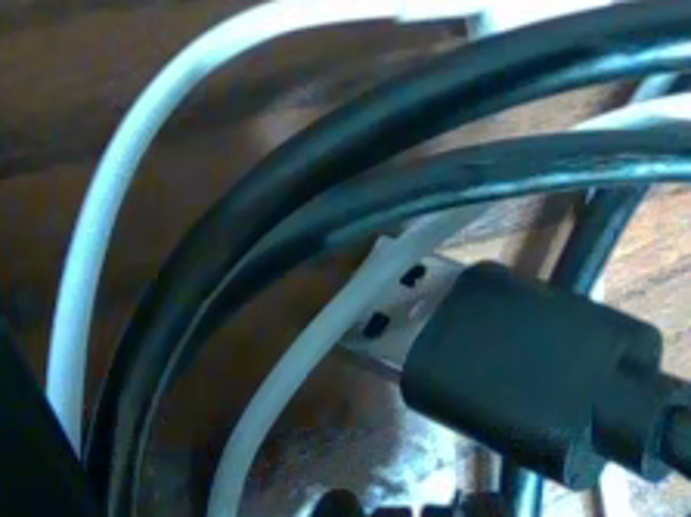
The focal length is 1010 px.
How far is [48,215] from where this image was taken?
89 mm

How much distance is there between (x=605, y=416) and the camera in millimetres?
87

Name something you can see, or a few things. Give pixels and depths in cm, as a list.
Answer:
- small black plug (546, 373): 9.0 cm

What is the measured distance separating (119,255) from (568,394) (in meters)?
0.042

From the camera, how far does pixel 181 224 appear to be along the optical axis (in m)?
0.093

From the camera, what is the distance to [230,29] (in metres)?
0.087

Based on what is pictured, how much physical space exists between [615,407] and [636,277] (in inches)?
1.15

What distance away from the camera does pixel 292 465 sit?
10.4 centimetres

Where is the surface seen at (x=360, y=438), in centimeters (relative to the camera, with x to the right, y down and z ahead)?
(0.2, 1.8, 10.5)

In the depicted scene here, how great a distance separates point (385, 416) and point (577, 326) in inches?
0.98

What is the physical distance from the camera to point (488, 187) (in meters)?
0.089

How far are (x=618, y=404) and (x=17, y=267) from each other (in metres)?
0.054

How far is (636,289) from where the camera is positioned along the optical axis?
0.369 feet

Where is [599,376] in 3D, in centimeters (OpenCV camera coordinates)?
(2.2, 1.0, 8.8)

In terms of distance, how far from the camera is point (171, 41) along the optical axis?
89mm
